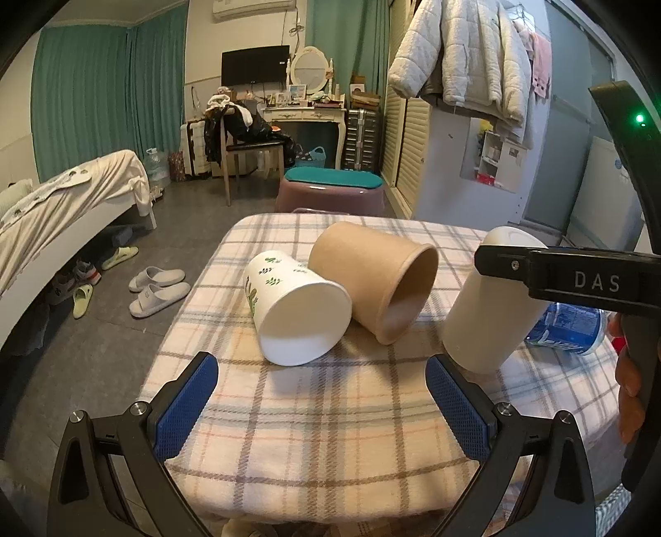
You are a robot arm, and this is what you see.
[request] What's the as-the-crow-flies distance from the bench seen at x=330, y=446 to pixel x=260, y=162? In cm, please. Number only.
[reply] 269.9
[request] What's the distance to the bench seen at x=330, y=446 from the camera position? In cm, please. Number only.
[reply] 14.0
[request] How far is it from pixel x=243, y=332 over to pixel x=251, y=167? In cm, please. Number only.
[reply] 255.9
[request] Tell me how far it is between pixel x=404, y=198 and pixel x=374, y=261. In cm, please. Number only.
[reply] 167.5
